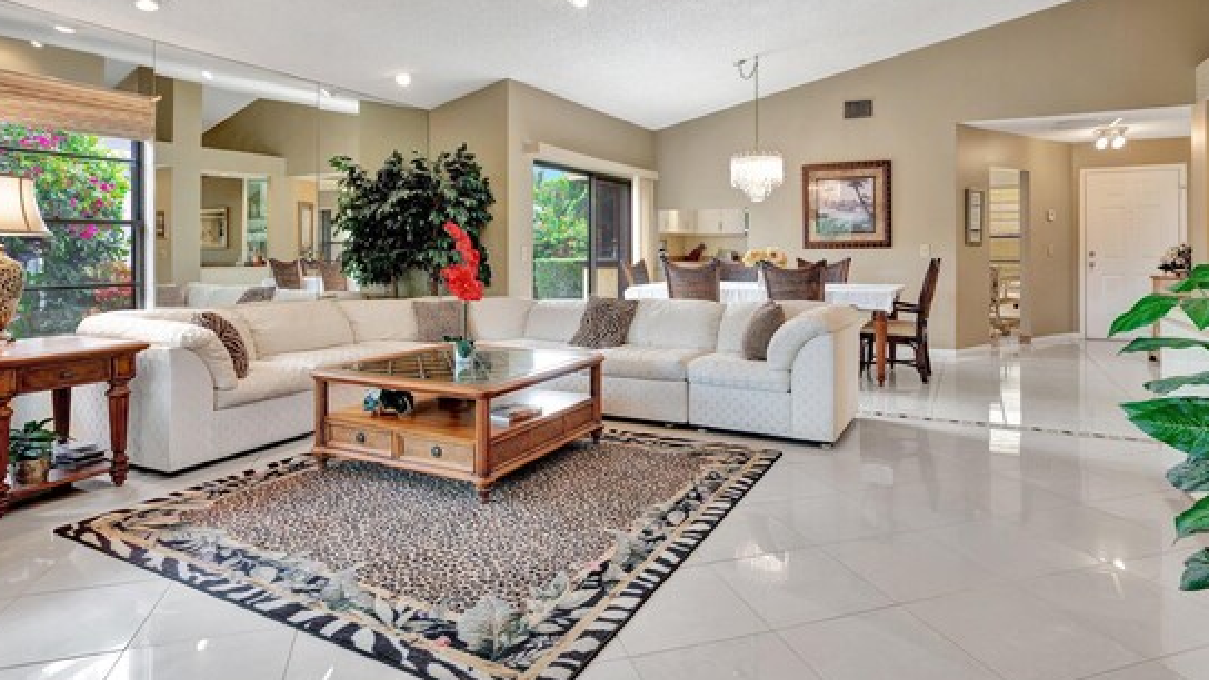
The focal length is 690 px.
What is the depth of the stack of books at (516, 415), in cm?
357.0
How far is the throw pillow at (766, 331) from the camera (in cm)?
443.4
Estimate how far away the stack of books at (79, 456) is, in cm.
338.1
